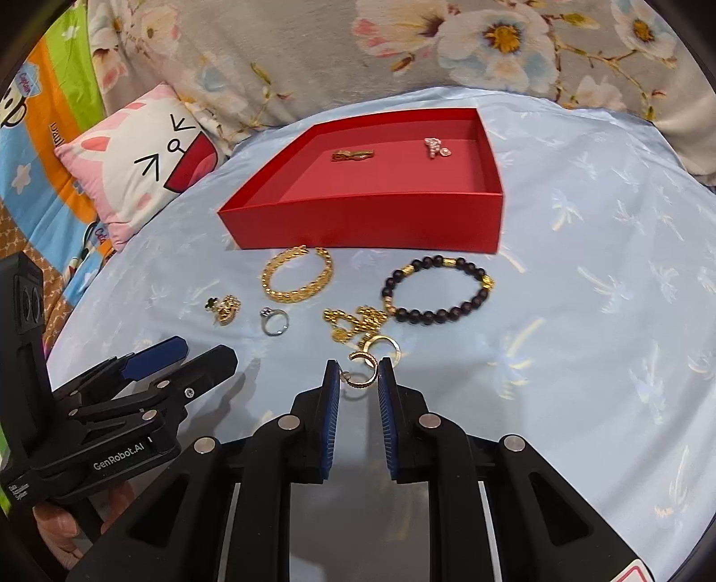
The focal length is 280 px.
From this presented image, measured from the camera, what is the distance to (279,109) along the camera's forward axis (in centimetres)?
49.7

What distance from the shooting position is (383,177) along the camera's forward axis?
0.946 feet

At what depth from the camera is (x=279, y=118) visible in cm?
51.8

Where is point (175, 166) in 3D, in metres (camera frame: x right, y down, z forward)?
(-0.419, -0.305, 0.471)

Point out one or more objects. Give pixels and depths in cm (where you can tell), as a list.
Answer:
- red box (367,224): 19.6 cm
- gold ring (360,381)

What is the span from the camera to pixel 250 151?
17.87 inches

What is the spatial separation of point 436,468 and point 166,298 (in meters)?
0.30

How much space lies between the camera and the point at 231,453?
0.07 meters

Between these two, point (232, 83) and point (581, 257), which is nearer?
point (581, 257)

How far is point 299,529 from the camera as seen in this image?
10.0cm

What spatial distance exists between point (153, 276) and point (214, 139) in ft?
1.62

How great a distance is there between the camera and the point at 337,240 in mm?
217

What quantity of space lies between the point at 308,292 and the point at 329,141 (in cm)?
29.8

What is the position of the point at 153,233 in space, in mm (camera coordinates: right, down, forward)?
(-386, -128, 402)

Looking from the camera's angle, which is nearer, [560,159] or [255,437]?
[255,437]

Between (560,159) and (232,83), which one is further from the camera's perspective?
(232,83)

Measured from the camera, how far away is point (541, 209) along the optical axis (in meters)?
0.20

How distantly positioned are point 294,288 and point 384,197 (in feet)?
0.31
